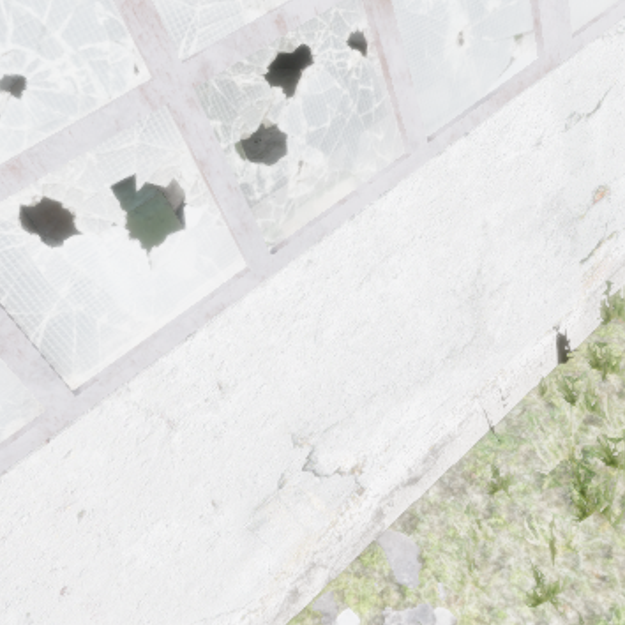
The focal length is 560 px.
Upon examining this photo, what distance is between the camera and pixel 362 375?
4.08 meters

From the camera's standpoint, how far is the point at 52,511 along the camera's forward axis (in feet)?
10.0

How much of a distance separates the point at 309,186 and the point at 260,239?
649cm

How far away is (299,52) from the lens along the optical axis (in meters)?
13.9

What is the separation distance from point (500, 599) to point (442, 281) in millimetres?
2229

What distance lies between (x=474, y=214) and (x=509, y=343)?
138 cm

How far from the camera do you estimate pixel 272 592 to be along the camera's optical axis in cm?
445

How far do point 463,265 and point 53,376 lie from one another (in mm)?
2879

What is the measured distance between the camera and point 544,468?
4884mm

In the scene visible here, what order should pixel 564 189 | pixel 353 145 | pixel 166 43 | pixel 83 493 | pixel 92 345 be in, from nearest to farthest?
pixel 166 43
pixel 83 493
pixel 564 189
pixel 92 345
pixel 353 145

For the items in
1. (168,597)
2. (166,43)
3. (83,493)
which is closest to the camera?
(166,43)

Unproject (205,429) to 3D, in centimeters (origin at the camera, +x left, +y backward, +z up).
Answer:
(65, -345, -68)

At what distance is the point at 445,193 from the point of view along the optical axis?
3.84 m

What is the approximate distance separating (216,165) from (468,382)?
2.98 m

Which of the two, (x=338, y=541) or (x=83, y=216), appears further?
(x=83, y=216)

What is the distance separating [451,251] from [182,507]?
2.46 m

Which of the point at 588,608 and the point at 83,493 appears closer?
the point at 83,493

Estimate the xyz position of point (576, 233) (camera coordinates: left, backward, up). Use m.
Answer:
(-2.18, -4.94, 0.69)

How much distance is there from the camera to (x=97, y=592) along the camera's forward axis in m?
3.47

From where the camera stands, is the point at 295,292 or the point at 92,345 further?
the point at 92,345

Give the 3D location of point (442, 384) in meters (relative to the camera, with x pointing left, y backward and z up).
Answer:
(-0.98, -4.66, -0.52)

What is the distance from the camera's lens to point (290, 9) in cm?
270

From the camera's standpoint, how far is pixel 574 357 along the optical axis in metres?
5.60
